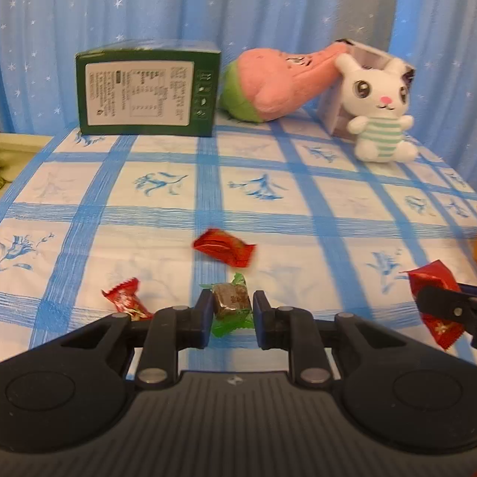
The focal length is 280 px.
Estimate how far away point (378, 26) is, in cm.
46.3
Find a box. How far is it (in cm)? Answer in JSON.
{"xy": [133, 86], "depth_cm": 32.4}
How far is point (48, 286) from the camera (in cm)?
17.9
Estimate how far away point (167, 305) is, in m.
0.190
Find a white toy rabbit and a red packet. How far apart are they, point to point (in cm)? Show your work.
White toy rabbit: at (374, 95), depth ≈ 35.2 cm
Red packet: at (215, 242), depth ≈ 22.1 cm
Difference in the image plane ≈ 31.6 cm
Depth difference = 35.2 − 22.1 = 13.1 cm
Total distance = √(difference in the image plane² + depth difference²) = √(31.6² + 13.1²) = 34.2 cm
